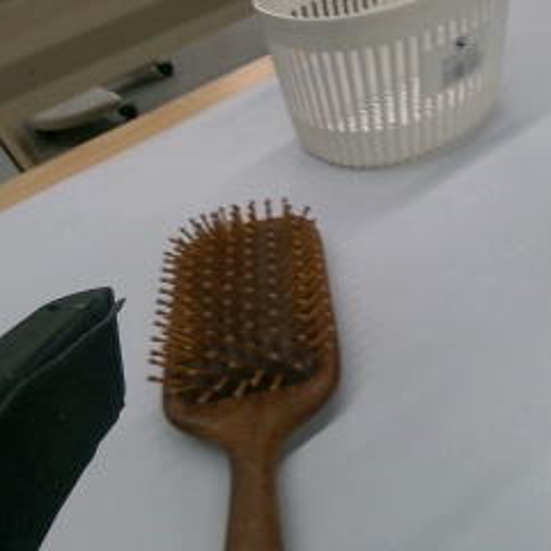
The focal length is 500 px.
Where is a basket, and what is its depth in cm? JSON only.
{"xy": [386, 63], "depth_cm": 27.0}
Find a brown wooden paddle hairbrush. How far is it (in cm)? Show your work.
Position in the image: (244, 357)
Endpoints: (161, 375), (338, 375)
Size in pixels = 338 - 161 = 177 px
True size ≈ 7.9 cm
Distance = focal length * true size / size in pixels = 500 * 7.9 / 177 = 22.3 cm
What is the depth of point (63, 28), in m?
1.221
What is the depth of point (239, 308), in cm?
23.6
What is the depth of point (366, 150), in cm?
31.7
